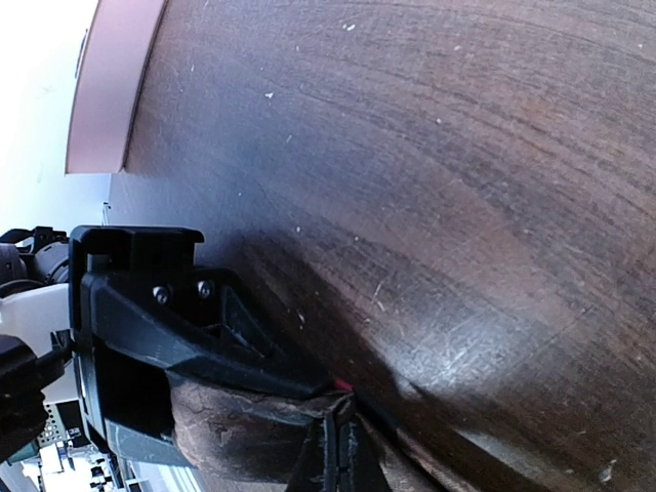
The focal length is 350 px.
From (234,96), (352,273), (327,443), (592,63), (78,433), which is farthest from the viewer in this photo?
(78,433)

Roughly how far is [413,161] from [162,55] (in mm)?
328

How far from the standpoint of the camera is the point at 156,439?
95 mm

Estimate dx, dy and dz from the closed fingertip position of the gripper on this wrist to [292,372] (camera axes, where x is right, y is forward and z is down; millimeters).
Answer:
(-13, 3, -17)

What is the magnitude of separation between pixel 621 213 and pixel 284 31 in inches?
5.38

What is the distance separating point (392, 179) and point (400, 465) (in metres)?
0.08

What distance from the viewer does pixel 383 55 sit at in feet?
0.29

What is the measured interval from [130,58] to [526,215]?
0.44 metres

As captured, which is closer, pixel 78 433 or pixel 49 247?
pixel 49 247

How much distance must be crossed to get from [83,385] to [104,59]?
1.213ft

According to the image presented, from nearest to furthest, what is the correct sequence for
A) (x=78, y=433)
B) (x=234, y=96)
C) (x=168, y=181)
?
(x=234, y=96)
(x=168, y=181)
(x=78, y=433)

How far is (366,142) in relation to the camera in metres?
0.10

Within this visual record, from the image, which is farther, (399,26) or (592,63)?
(399,26)

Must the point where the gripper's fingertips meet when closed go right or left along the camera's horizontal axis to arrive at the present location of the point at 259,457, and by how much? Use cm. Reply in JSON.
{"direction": "left", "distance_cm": 2.4}

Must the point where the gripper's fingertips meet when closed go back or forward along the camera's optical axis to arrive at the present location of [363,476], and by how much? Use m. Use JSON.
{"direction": "back", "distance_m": 0.031}

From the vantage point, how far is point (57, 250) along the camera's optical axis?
0.17 meters

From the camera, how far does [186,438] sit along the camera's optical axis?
9.1cm

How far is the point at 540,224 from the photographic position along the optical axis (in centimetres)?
6.1

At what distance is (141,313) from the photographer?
9.3cm

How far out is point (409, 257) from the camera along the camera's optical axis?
0.280 ft

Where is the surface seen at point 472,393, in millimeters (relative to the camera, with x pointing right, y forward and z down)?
(32, 71, 35)

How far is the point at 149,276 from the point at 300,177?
65mm

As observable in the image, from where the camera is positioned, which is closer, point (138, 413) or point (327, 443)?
point (327, 443)

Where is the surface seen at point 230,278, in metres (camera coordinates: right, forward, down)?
(-0.042, 0.139, 0.014)

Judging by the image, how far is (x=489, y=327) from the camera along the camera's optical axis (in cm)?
6.9

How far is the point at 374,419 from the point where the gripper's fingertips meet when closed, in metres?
0.01

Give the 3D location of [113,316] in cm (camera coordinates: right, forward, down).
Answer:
(-7.1, 9.5, 2.3)
